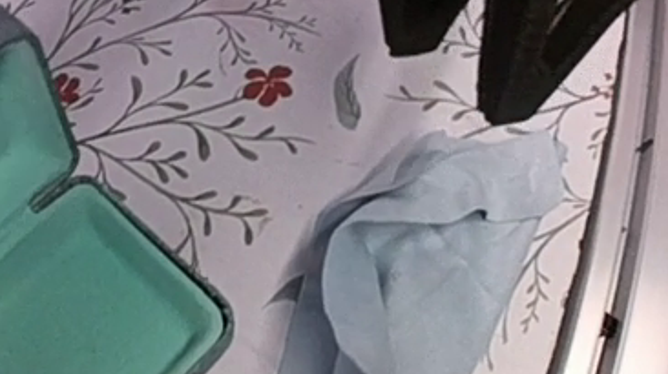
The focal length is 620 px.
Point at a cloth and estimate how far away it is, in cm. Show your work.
Pixel: (415, 259)
Opposite edges: (299, 277), (476, 365)
Size in pixels = sqrt((476 - 299)^2 + (365 - 277)^2) = 198 px
Real size ≈ 5.9 cm
Depth = focal length * real size / size in pixels = 620 * 5.9 / 198 = 18.5 cm
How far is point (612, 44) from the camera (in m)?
0.245
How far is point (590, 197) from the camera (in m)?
0.205
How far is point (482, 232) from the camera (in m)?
0.193
